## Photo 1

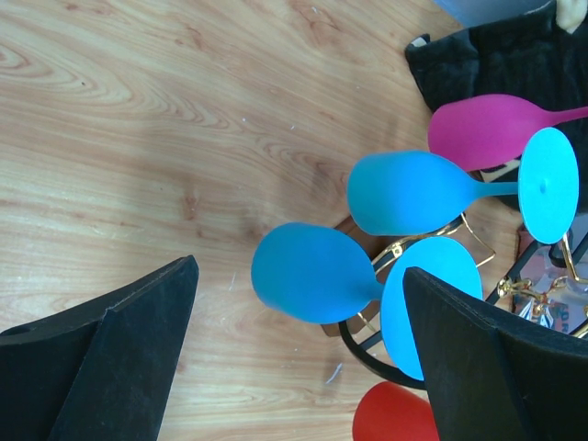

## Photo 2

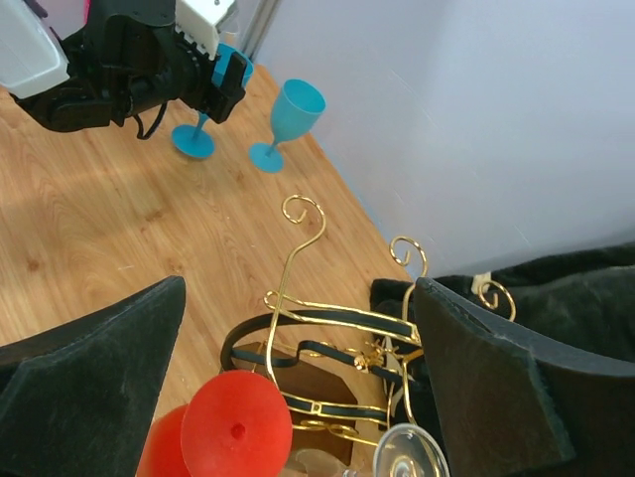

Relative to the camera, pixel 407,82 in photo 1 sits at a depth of 55.1 centimeters.
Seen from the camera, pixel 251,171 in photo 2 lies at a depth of 73.8 centimeters.
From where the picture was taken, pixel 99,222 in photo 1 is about 33.9 centimeters away.
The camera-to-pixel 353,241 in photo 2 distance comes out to 77.8 centimeters.
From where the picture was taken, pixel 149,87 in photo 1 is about 36.1 centimeters away.
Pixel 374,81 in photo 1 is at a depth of 51.6 centimeters.
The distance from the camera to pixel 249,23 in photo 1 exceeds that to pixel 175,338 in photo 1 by 29.2 centimeters.
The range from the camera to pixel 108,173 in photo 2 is 58.7 centimeters.
